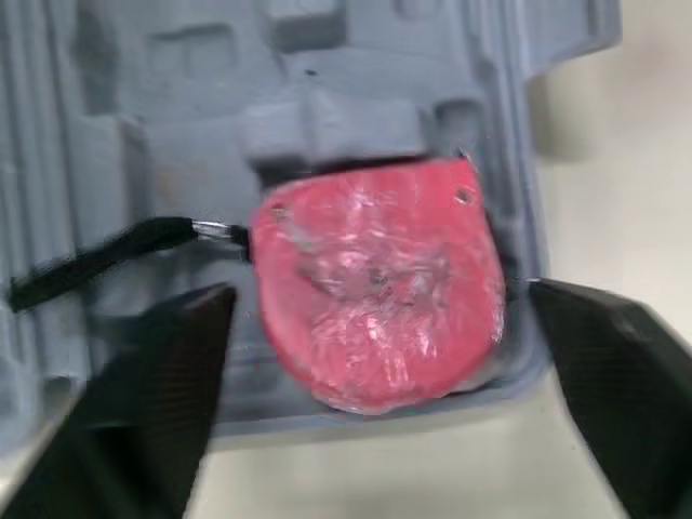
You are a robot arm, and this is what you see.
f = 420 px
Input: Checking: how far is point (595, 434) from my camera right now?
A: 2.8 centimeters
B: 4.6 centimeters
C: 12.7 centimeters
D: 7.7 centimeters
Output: D
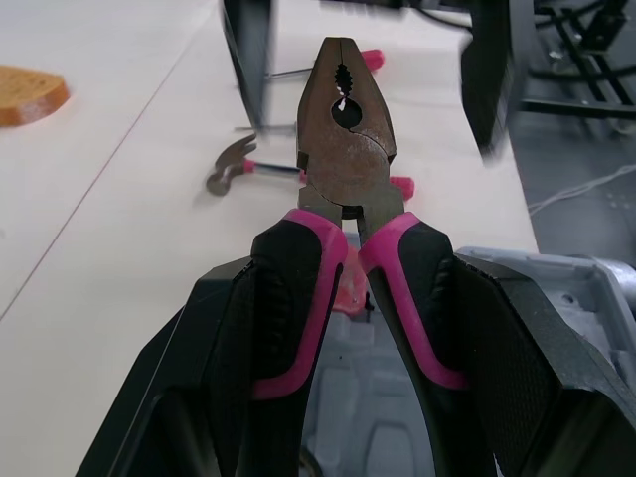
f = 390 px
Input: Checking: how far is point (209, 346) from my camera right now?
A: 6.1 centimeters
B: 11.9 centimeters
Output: A
